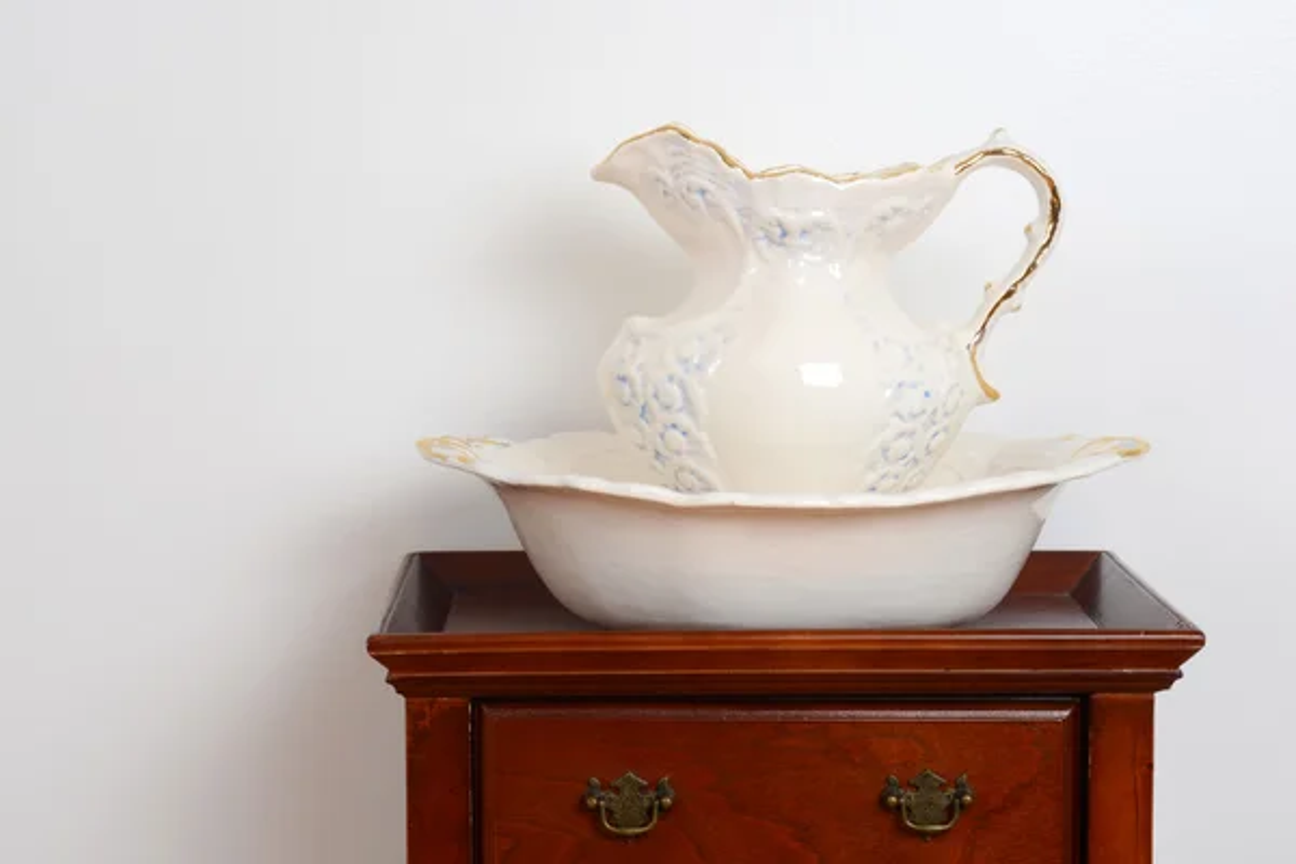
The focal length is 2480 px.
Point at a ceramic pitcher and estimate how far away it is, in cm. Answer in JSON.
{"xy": [800, 320], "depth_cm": 142.6}
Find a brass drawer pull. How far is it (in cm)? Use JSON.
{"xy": [629, 804], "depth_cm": 136.6}
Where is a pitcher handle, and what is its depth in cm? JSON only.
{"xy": [1033, 245], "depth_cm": 148.3}
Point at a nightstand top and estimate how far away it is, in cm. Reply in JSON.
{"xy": [577, 655], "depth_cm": 135.0}
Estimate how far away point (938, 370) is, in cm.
143.2
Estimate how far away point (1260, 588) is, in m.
1.716
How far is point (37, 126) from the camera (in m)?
1.688
